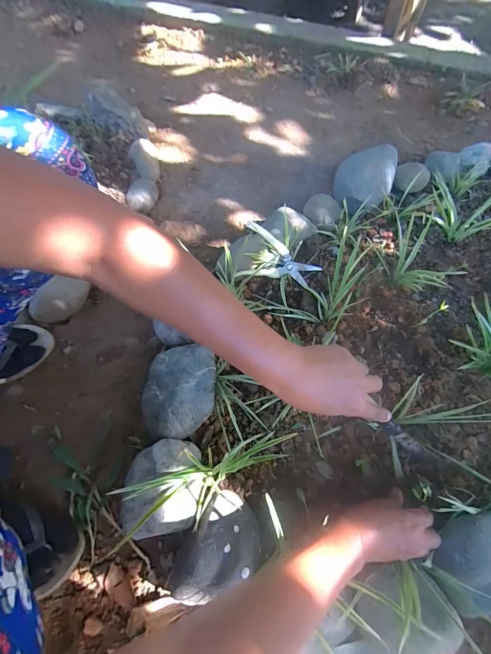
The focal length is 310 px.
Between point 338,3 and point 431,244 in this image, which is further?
point 338,3

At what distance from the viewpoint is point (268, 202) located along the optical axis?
71.6cm

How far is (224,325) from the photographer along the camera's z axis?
0.983 feet

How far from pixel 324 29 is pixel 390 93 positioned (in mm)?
474

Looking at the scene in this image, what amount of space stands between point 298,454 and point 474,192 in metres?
0.722

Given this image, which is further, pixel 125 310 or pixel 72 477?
pixel 125 310

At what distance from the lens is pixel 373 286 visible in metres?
0.596

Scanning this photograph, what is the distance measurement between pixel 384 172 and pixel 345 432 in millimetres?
557

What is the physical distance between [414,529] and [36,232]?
19.48 inches

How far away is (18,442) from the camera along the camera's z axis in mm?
551

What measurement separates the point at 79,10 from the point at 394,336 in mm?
1696

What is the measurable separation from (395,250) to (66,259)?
2.017 feet

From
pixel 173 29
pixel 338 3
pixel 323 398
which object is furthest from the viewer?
pixel 338 3

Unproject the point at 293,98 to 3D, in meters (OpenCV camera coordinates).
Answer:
(0.162, -0.739, 0.950)

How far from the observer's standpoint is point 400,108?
89.0cm

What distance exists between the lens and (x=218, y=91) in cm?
100.1

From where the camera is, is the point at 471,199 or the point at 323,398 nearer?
the point at 323,398

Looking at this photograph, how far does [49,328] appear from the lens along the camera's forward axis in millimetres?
648

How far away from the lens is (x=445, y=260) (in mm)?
618

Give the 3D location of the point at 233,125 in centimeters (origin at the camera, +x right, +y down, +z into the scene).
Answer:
(-3.0, -61.8, 91.8)

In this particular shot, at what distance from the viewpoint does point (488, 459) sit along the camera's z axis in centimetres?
46.8

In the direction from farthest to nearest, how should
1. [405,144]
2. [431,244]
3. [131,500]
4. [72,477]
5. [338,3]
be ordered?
[338,3] > [405,144] > [431,244] > [72,477] > [131,500]

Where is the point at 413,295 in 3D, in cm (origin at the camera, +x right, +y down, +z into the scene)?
(33.9, -6.4, 58.1)
